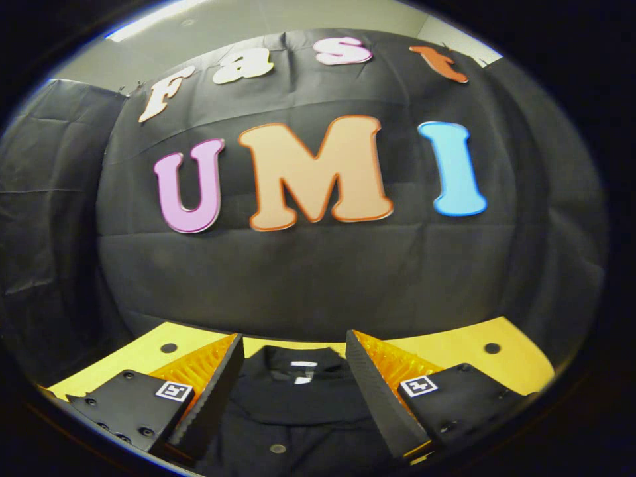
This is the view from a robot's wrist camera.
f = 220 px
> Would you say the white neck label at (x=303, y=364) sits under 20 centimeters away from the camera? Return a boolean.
false
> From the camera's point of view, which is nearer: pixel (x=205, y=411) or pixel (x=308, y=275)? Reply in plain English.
For pixel (x=205, y=411) versus pixel (x=308, y=275), closer to the camera is pixel (x=205, y=411).
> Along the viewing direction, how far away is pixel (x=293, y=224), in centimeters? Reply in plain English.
The photo places pixel (x=293, y=224) at a depth of 51.0 centimeters.
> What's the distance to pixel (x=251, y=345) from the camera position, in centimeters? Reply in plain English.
From the viewpoint of this photo, pixel (x=251, y=345) is 47.9 centimeters away.
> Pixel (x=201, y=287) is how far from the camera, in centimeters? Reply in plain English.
From where the picture was taken, pixel (x=201, y=287) is about 54.9 centimeters away.
